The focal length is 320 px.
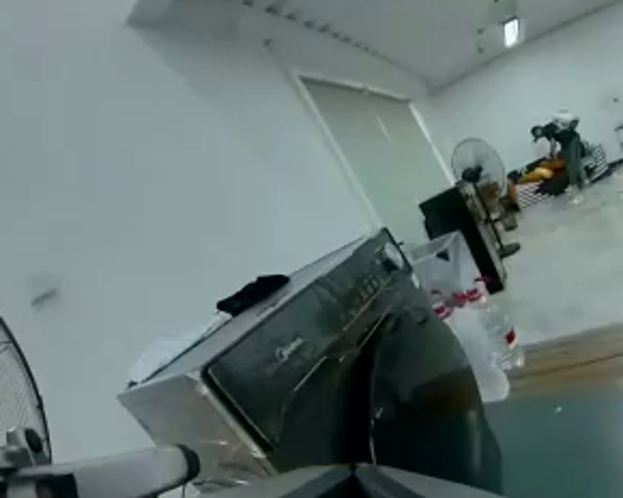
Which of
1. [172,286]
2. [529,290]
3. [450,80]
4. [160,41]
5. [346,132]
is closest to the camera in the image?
[172,286]

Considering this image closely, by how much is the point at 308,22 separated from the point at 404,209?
6.695ft

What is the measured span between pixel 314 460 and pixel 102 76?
1.684m

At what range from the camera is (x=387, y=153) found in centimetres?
373.0

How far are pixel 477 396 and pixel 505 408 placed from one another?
463mm

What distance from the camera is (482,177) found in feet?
11.820

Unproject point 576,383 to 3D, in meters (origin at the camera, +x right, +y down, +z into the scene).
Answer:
(1.065, 0.508, 0.971)

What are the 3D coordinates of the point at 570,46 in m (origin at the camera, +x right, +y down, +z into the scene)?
(4.109, -3.648, 4.147)

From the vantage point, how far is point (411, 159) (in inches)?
169.32

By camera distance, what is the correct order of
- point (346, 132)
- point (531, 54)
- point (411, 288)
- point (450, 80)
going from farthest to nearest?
point (450, 80), point (531, 54), point (346, 132), point (411, 288)

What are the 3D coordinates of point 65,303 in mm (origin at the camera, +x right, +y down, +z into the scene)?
(-779, 141, 913)

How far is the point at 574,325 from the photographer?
5.171ft

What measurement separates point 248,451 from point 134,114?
1.483 meters

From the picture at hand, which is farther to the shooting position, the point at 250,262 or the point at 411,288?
the point at 250,262

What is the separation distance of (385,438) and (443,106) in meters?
6.486

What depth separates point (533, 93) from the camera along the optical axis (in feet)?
15.475

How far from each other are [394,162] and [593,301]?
262.3cm

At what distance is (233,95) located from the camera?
1872 millimetres

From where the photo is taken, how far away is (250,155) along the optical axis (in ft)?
5.849

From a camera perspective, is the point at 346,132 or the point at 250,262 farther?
the point at 346,132

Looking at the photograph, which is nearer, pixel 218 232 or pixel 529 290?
pixel 218 232

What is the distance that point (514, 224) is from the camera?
444.1 centimetres

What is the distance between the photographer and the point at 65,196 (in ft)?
3.410
